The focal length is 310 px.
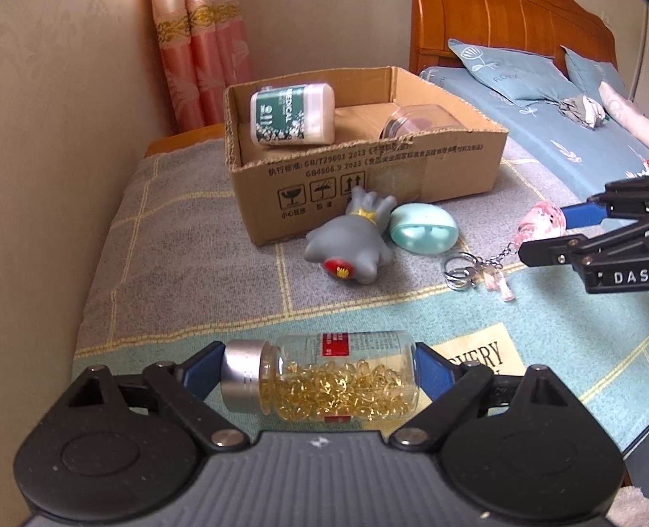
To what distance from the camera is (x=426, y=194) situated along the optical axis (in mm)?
268

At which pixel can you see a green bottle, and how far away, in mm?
(293, 114), 290 mm

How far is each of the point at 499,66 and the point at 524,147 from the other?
1.757ft

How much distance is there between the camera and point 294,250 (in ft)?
0.830

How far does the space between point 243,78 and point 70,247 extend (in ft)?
2.808

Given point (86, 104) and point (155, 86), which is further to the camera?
point (155, 86)

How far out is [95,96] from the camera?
279 mm

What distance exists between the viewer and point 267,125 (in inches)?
11.84

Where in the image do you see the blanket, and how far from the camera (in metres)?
[188, 241], 0.260 metres

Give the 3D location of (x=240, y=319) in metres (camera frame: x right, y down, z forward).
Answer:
(-0.059, 0.039, 0.213)

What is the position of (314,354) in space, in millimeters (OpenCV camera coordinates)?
(-4, 39, 131)

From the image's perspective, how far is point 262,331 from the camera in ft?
0.676

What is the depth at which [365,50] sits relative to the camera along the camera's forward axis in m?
1.147

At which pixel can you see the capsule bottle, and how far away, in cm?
[323, 377], 12.4 cm

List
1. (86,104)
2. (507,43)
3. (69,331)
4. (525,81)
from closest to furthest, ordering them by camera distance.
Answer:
(69,331) < (86,104) < (525,81) < (507,43)

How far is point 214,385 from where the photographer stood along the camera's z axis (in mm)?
116

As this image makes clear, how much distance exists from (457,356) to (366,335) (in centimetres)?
8.9

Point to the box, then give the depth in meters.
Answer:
(364, 174), 0.232 meters

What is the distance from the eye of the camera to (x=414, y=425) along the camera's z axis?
0.207 ft

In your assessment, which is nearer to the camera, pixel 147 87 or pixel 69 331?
pixel 69 331

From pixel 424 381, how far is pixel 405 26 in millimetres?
1500
